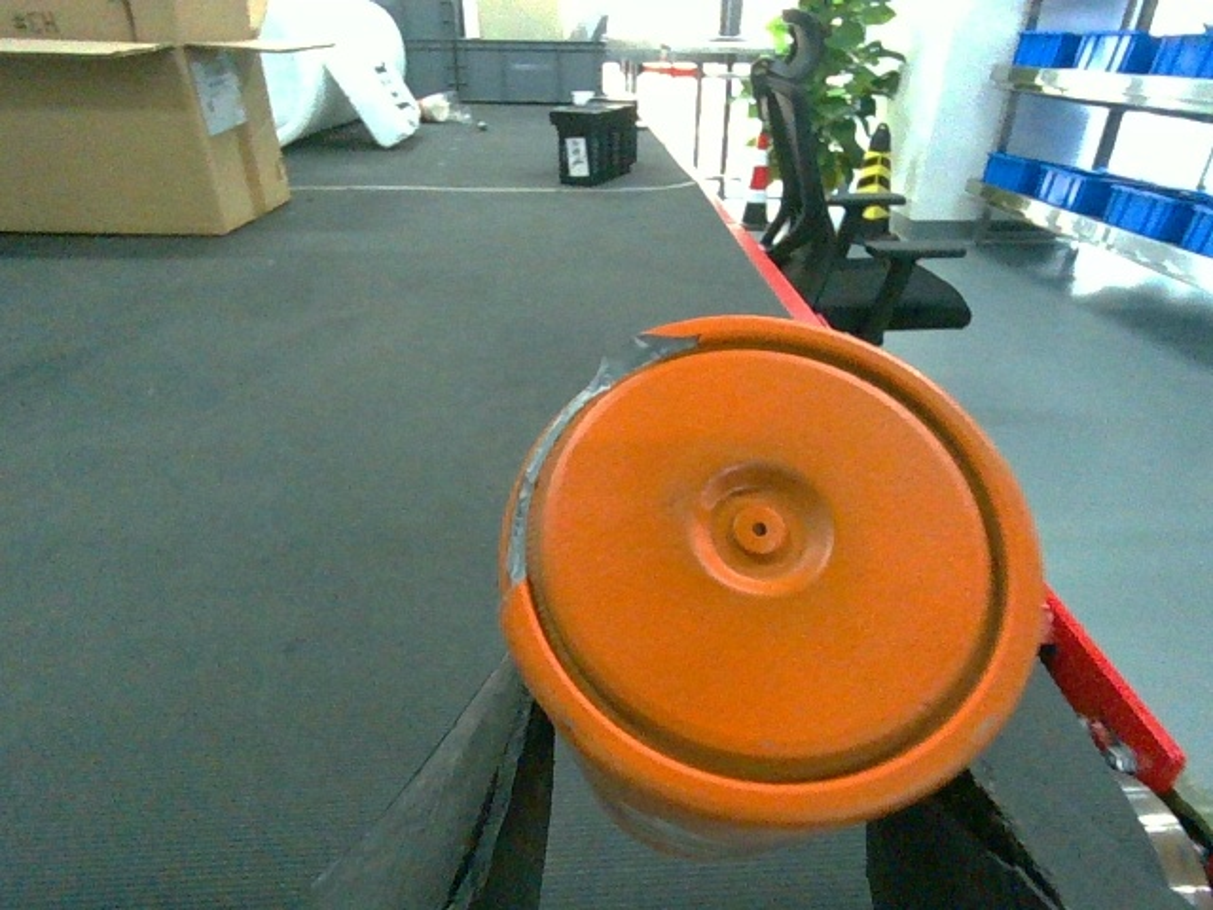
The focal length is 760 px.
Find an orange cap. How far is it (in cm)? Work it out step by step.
Pixel: (772, 582)
Opposite edges: (625, 364), (916, 797)
Span in the image = sqrt((916 - 625)^2 + (797 - 364)^2) = 522 px
True span: about 4.4 cm
Depth = focal length * true span / span in the image = 760 * 4.4 / 522 = 6.4 cm
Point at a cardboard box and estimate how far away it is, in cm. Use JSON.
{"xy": [154, 105], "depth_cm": 101.9}
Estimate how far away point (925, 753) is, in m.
0.061
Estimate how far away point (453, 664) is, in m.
0.392
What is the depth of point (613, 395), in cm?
6.9
